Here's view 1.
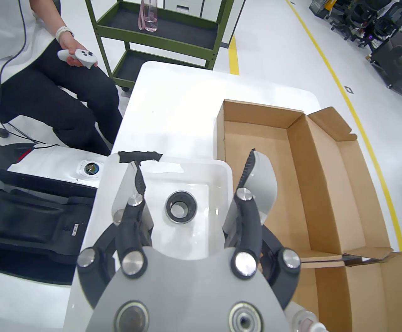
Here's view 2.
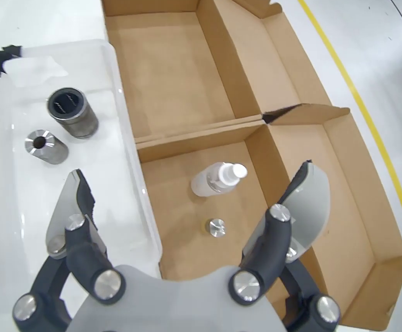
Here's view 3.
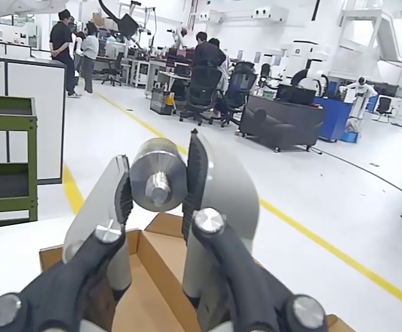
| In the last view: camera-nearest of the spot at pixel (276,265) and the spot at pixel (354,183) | The spot at pixel (276,265). |
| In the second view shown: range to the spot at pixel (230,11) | 0.364 m. |
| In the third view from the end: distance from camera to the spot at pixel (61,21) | 0.453 m. |
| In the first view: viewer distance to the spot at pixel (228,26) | 1.394 m. |
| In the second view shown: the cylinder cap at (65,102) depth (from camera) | 0.240 m. |
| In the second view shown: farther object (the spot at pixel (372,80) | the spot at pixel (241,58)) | The spot at pixel (372,80). |
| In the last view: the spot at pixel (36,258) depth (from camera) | 0.563 m. |
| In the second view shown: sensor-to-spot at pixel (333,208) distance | 0.336 m. |
